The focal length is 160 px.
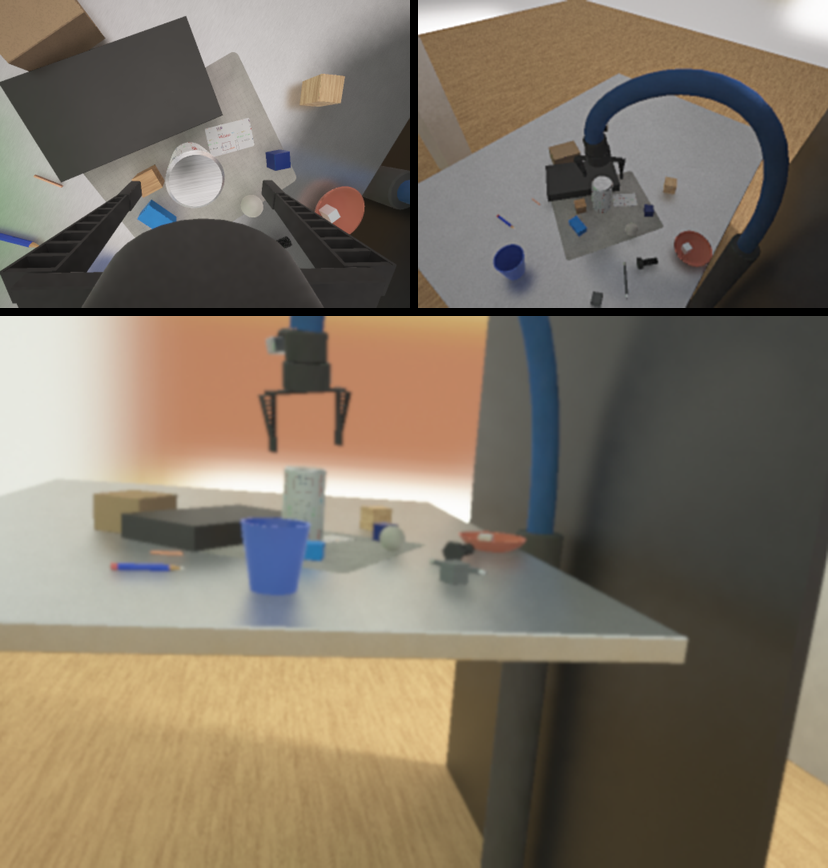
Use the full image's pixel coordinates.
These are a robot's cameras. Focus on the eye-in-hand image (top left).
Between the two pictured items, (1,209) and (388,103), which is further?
(388,103)

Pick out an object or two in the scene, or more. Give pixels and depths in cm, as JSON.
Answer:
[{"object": "can", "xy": [194, 176], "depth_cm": 17.3}, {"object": "block", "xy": [149, 180], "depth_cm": 25.3}, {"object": "card", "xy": [230, 137], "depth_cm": 29.7}, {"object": "box", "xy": [114, 98], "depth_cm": 22.6}, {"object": "ball", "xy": [251, 205], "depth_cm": 28.4}]

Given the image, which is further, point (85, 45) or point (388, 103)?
point (388, 103)

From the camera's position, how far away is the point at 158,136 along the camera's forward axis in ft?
0.795

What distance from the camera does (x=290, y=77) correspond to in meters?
0.298

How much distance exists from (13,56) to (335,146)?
0.524 m

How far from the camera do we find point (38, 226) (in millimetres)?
271

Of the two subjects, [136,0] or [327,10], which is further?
[327,10]

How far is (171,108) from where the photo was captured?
0.239 meters

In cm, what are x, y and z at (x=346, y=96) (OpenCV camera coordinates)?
(28.3, -11.6, 32.1)

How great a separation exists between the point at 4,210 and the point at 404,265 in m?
0.772

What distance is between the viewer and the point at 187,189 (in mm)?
174

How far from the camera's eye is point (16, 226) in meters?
0.266

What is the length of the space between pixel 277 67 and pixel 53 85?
1.143 feet

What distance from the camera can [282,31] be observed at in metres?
0.284

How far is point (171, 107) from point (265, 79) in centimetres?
18.2

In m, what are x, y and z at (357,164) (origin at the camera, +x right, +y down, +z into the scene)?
(0.332, 0.022, 0.349)

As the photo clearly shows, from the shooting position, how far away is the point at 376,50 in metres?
0.316
